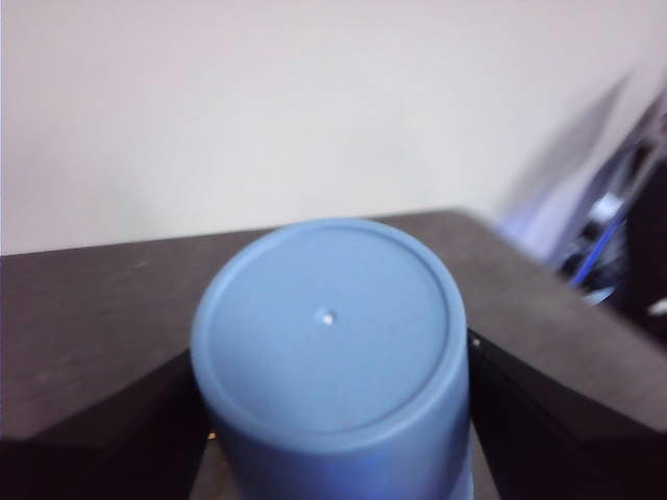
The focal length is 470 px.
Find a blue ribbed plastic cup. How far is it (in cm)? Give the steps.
Pixel: (329, 361)
Endpoints: (194, 365), (466, 357)
Size in the image = √((466 − 194)² + (365 − 357)²) = 272 px
Real size ≈ 5.2 cm
Depth = focal length × real size / size in the image = 470 × 5.2 / 272 = 9.0 cm
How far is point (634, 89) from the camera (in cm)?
123.3
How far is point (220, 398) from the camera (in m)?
0.086
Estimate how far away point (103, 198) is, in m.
0.658
